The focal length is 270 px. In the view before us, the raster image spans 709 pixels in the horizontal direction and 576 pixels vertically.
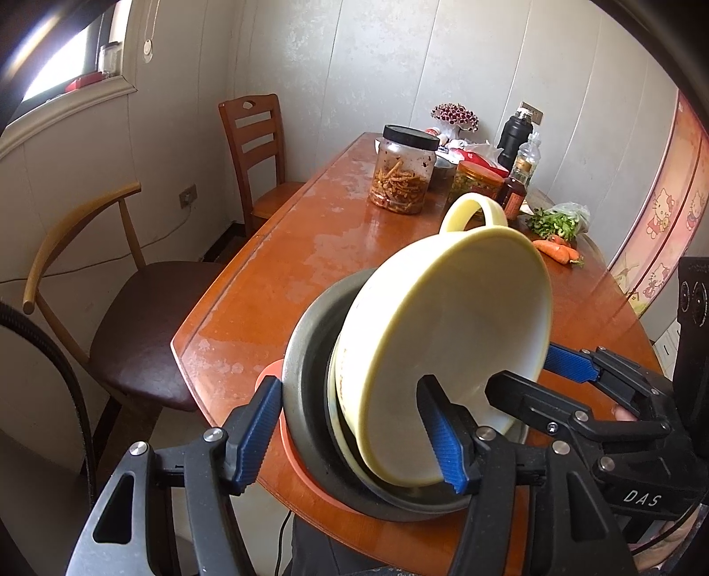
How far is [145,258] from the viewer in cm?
80.8

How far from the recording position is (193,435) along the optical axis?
76.7 cm

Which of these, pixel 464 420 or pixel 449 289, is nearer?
pixel 464 420

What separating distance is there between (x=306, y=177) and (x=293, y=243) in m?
1.111

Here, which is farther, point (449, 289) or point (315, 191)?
point (315, 191)

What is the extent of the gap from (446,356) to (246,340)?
16.7 cm

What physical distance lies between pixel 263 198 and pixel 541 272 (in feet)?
3.934

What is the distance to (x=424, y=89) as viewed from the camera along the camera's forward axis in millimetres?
854

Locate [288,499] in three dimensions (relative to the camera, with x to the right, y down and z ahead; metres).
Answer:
(-0.041, 0.123, 0.141)

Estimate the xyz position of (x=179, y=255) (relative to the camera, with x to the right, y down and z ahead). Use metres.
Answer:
(-0.777, -0.244, 1.038)

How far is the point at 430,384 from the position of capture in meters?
0.107

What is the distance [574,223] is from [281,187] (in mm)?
1207

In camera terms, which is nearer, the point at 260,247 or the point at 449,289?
the point at 449,289

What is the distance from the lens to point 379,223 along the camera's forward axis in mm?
394

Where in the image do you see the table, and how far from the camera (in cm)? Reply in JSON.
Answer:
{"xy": [248, 310], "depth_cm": 24.4}

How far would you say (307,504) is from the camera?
5.56 inches

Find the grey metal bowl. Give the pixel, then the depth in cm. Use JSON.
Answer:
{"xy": [310, 381], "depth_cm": 11.2}

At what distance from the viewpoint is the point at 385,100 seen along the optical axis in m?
0.925

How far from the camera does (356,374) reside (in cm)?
7.6
